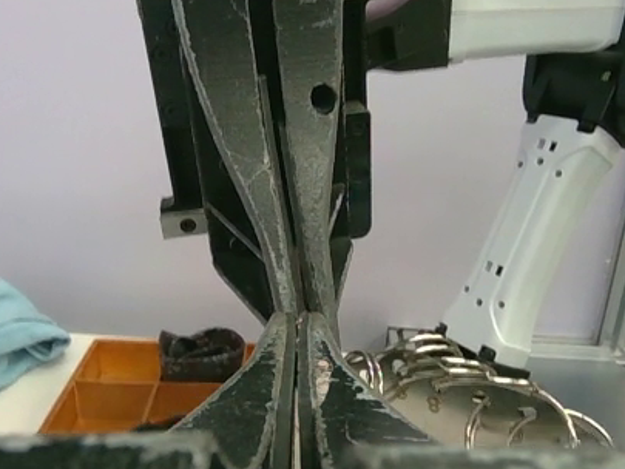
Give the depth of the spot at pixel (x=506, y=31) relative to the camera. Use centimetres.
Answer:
Roughly 36.4 centimetres
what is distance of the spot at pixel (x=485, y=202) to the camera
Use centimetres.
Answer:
Roughly 77.8 centimetres
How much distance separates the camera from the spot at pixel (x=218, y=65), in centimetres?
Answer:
Roughly 17.2 centimetres
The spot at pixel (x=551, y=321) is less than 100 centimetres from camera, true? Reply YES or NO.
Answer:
YES
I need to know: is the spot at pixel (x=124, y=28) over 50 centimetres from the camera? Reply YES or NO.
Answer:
YES
